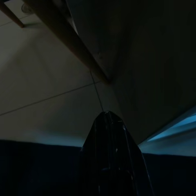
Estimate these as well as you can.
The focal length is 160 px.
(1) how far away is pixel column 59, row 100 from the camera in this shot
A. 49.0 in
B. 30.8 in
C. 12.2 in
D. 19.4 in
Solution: B
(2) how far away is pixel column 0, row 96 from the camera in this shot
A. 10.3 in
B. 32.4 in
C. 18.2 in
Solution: B
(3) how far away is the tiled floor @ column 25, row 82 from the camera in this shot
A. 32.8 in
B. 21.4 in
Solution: A
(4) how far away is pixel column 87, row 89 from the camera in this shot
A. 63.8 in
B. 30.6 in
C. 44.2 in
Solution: B
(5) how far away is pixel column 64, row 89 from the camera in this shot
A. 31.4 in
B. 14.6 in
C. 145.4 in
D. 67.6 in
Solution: A
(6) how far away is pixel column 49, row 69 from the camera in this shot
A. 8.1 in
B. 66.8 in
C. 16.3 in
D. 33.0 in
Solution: D
